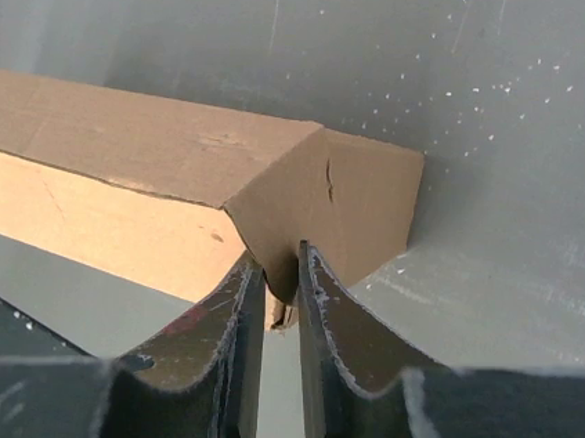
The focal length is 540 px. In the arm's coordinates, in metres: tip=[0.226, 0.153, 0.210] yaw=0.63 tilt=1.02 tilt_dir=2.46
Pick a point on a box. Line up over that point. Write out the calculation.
Box: at (152, 191)
Spot straight below the gripper: (361, 248)
Gap right in the image ≈ -0.040 m
Gap up in the image ≈ 0.018 m
Image right, in the arm's axes = (cos(yaw), sin(yaw)) = (cos(0.63), sin(0.63)) = (0.808, 0.589)
Image up, in the arm's axes = (-sin(yaw), cos(yaw)) = (-0.589, 0.808)
Move = gap right × image right + gap up × image up = -0.040 × (0.808, 0.589) + 0.018 × (-0.589, 0.808) = (-0.043, -0.009) m
New position = tip + move = (0.226, 0.153) + (-0.043, -0.009) = (0.183, 0.144) m
Distance to move = √((-0.043)² + (-0.009)²) = 0.044 m
Lined up to begin with (within 0.02 m)? 0.044 ≥ 0.02, so no
